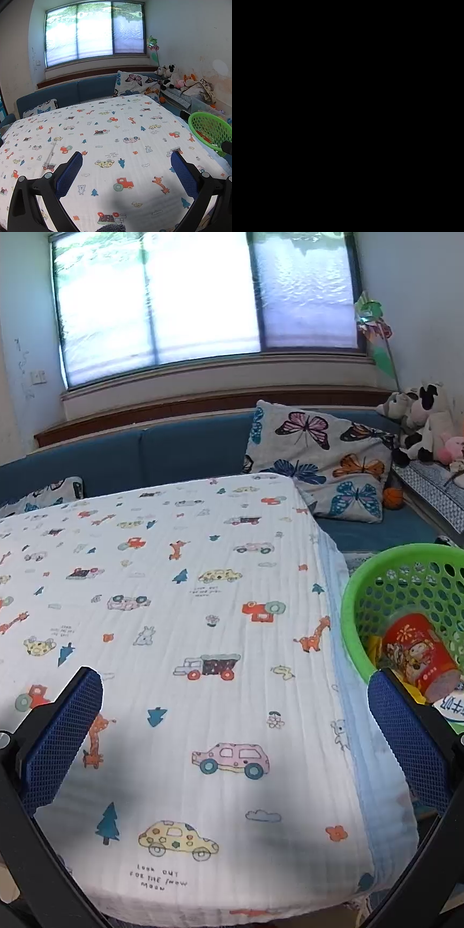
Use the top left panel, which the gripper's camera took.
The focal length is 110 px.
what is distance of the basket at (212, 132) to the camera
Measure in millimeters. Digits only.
413

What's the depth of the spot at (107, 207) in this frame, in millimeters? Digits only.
163

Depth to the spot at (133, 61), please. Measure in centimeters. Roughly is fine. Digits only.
196

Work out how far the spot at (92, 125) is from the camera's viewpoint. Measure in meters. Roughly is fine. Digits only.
0.44

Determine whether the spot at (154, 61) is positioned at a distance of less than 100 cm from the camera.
nope

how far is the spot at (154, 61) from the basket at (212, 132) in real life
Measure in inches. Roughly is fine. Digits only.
68

